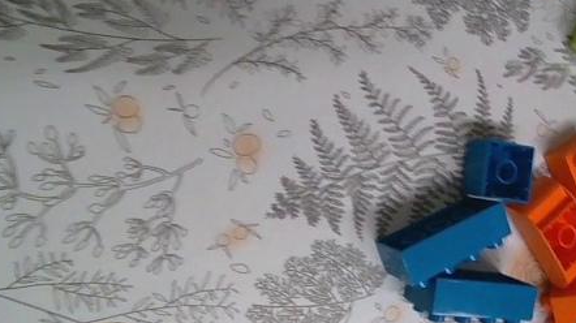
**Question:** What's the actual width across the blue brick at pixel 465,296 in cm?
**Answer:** 2.5 centimeters.

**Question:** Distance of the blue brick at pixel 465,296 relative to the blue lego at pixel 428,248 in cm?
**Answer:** 3.4 centimeters.

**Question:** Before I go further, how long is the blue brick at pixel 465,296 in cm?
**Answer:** 6.9 centimeters.

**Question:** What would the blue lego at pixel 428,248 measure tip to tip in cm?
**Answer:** 6.9 centimeters.

